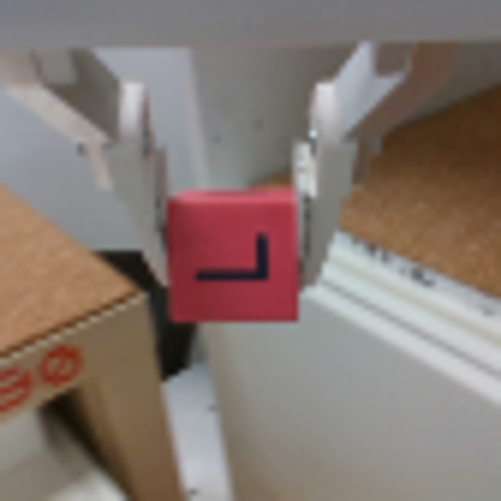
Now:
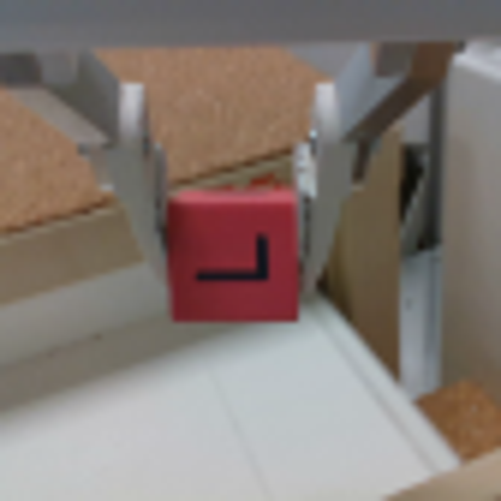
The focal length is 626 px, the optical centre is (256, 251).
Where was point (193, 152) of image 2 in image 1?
out of view
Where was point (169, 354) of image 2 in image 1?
out of view
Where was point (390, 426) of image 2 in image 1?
out of view
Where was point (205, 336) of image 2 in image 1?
out of view
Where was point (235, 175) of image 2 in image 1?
out of view
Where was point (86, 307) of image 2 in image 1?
out of view
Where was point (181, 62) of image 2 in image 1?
out of view
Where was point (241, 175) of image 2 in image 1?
out of view
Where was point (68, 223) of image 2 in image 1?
out of view
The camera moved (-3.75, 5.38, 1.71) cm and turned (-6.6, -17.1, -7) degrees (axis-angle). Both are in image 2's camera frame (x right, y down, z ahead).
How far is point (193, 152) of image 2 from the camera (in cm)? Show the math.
Match in image 1: out of view, so can't triangulate
Estimated depth ≈ 34.7 cm
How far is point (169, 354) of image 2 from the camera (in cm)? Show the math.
Match in image 1: out of view, so can't triangulate
Estimated depth ≈ 37.4 cm
